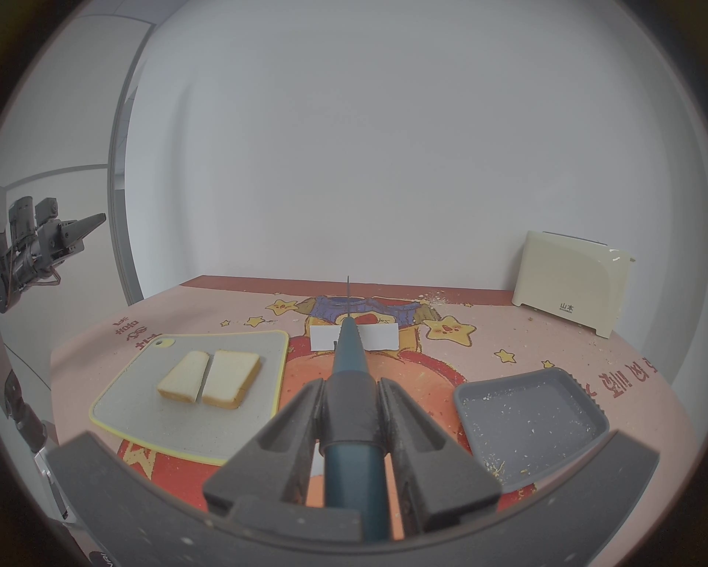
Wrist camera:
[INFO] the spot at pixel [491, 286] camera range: 16 inches
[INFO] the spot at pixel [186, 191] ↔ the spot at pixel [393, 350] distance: 35 inches
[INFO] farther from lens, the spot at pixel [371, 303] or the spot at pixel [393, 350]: The spot at pixel [371, 303]
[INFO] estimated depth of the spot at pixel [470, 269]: 16 inches
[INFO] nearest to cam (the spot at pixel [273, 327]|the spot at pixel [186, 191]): The spot at pixel [273, 327]
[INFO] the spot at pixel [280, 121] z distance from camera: 16 inches
